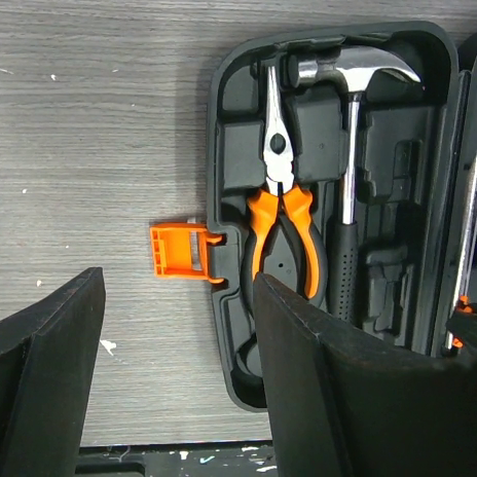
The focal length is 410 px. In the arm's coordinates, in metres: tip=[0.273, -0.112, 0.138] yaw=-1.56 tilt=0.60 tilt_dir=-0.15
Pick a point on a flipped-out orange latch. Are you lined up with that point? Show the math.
Flipped-out orange latch: pixel (173, 240)
Spot straight below the gripper: (159, 203)
Error right in the image: about 0.009 m
Error up in the image: about -0.024 m
Image right, in the arm's axes = (cos(yaw), sin(yaw)) = (cos(-1.56), sin(-1.56)) = (0.011, -1.000)
Image up, in the arm's axes = (-sin(yaw), cos(yaw)) = (1.000, 0.011)
Move = error right * image right + error up * image up = 0.009 * (0.011, -1.000) + (-0.024) * (1.000, 0.011) = (-0.024, -0.009) m
Target = tip + move = (0.273, -0.112) + (-0.024, -0.009) = (0.249, -0.121) m
Distance to move = sqrt((-0.024)^2 + (-0.009)^2) = 0.026 m
Lined up (within 0.02 m)? 0.026 >= 0.02, so no
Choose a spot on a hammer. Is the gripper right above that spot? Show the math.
Hammer: pixel (351, 66)
Spot straight below the gripper: (159, 203)
Error right in the image: about 0.108 m
Error up in the image: about 0.085 m
Image right, in the arm's axes = (cos(yaw), sin(yaw)) = (cos(-1.56), sin(-1.56)) = (0.011, -1.000)
Image up, in the arm's axes = (-sin(yaw), cos(yaw)) = (1.000, 0.011)
Move = error right * image right + error up * image up = 0.108 * (0.011, -1.000) + 0.085 * (1.000, 0.011) = (0.086, -0.107) m
Target = tip + move = (0.273, -0.112) + (0.086, -0.107) = (0.359, -0.219) m
Distance to move = sqrt(0.086^2 + (-0.107)^2) = 0.137 m
Lined up (within 0.02 m)? 0.137 >= 0.02, so no
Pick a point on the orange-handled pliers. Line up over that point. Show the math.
Orange-handled pliers: pixel (278, 147)
Spot straight below the gripper: (159, 203)
Error right in the image: about 0.071 m
Error up in the image: about 0.038 m
Image right, in the arm's axes = (cos(yaw), sin(yaw)) = (cos(-1.56), sin(-1.56)) = (0.011, -1.000)
Image up, in the arm's axes = (-sin(yaw), cos(yaw)) = (1.000, 0.011)
Move = error right * image right + error up * image up = 0.071 * (0.011, -1.000) + 0.038 * (1.000, 0.011) = (0.039, -0.071) m
Target = tip + move = (0.273, -0.112) + (0.039, -0.071) = (0.312, -0.183) m
Distance to move = sqrt(0.039^2 + (-0.071)^2) = 0.081 m
Lined up to begin with (within 0.02 m)? 0.081 >= 0.02, so no
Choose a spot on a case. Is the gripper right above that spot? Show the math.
Case: pixel (424, 130)
Spot straight below the gripper: (159, 203)
Error right in the image: about 0.158 m
Error up in the image: about 0.050 m
Image right, in the arm's axes = (cos(yaw), sin(yaw)) = (cos(-1.56), sin(-1.56)) = (0.011, -1.000)
Image up, in the arm's axes = (-sin(yaw), cos(yaw)) = (1.000, 0.011)
Move = error right * image right + error up * image up = 0.158 * (0.011, -1.000) + 0.050 * (1.000, 0.011) = (0.052, -0.157) m
Target = tip + move = (0.273, -0.112) + (0.052, -0.157) = (0.325, -0.269) m
Distance to move = sqrt(0.052^2 + (-0.157)^2) = 0.165 m
Lined up (within 0.02 m)? 0.165 >= 0.02, so no
